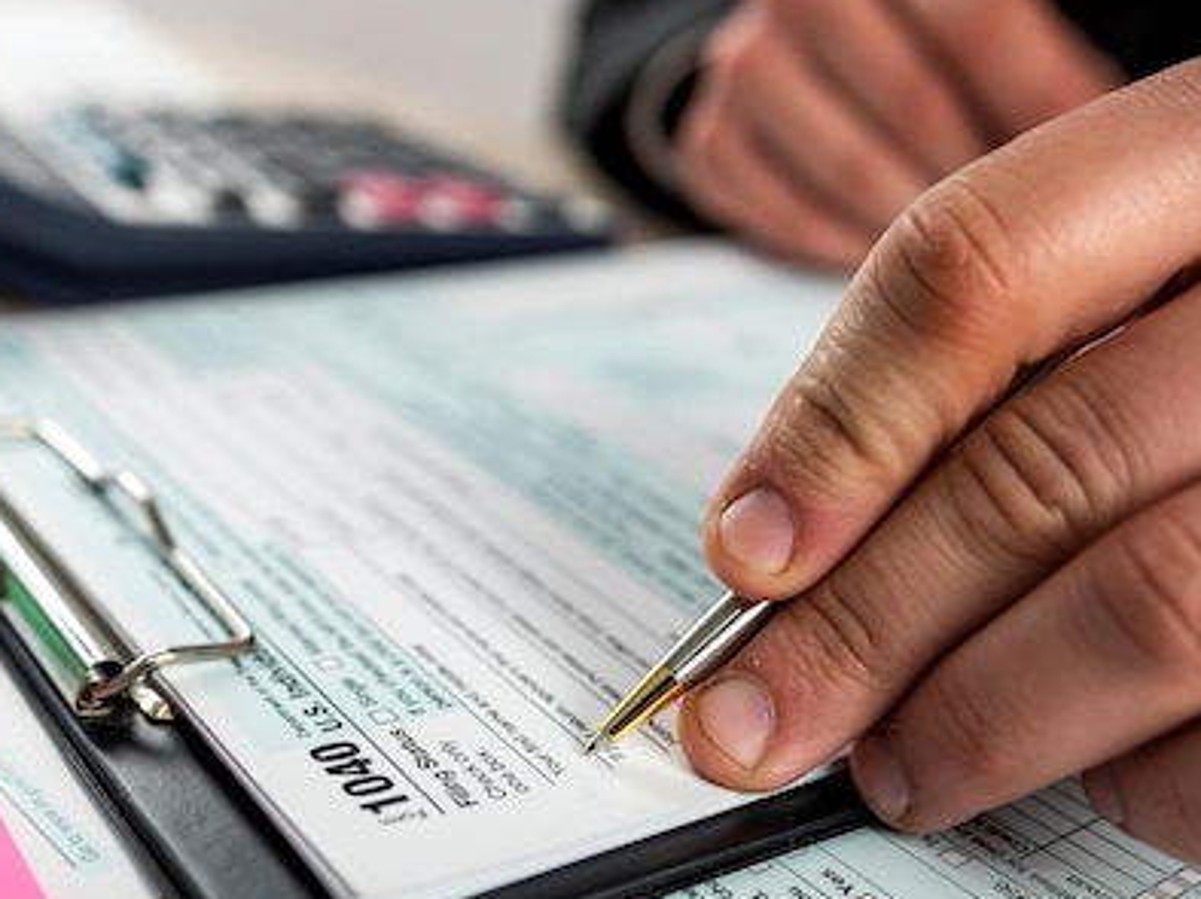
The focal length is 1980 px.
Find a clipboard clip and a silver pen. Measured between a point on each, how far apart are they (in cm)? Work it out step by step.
Clipboard clip: pixel (53, 583), depth ~ 34.0 cm
Silver pen: pixel (739, 620), depth ~ 31.7 cm
Difference in the image plane ~ 11.5 cm
Depth difference = 34.0 - 31.7 = 2.3 cm
Total distance = sqrt(difference in the image plane**2 + depth difference**2) = sqrt(11.5**2 + 2.3**2) = 11.7 cm
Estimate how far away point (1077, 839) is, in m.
0.321
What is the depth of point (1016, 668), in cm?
29.7
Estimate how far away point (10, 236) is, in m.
0.492
